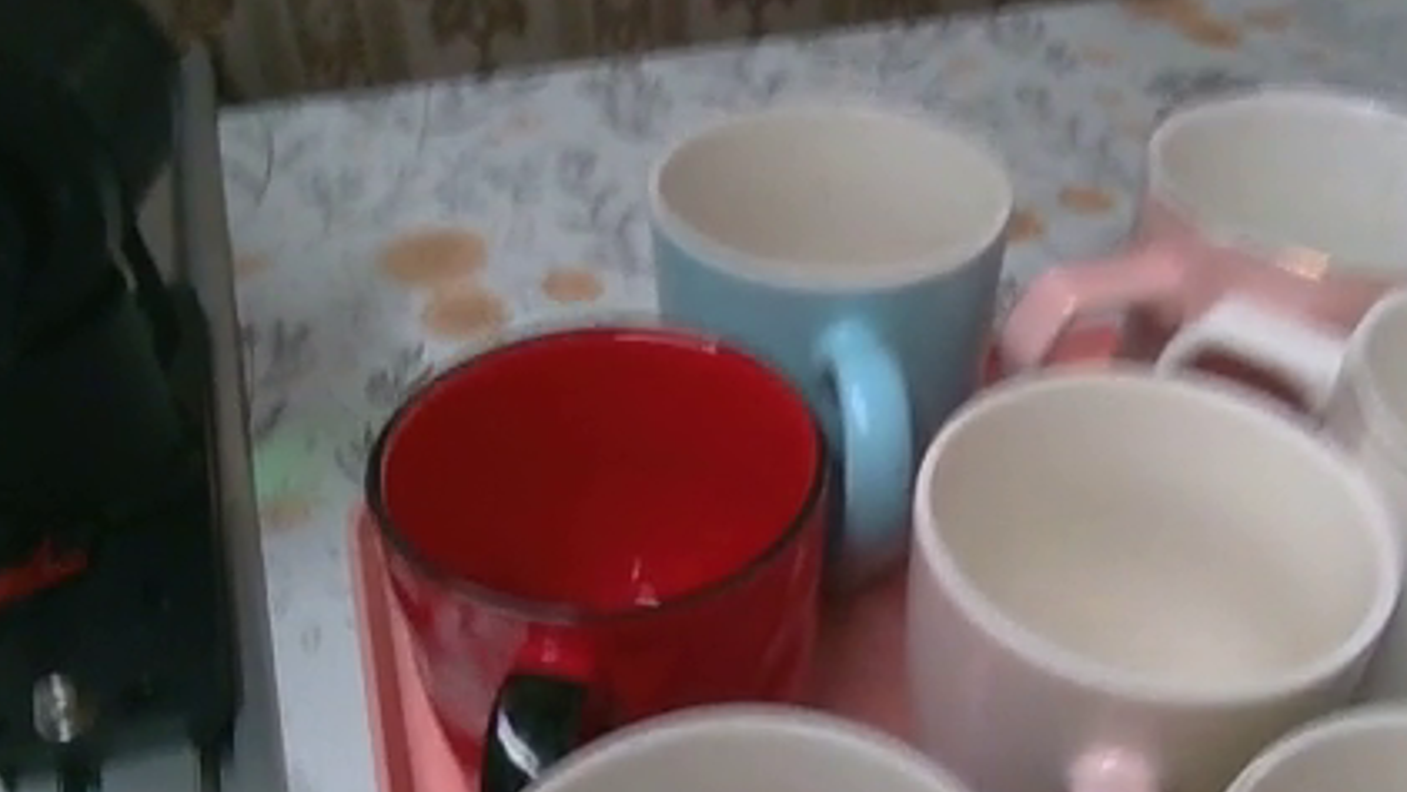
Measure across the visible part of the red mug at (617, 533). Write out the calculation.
Physical size ≈ 8.5 cm
Edge pixels: (405, 617), (825, 451)
Size in the image = sqrt((825 - 405)^2 + (617 - 451)^2) = 452 px
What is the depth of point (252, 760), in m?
0.309
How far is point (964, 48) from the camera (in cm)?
61.0
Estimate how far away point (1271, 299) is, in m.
0.267
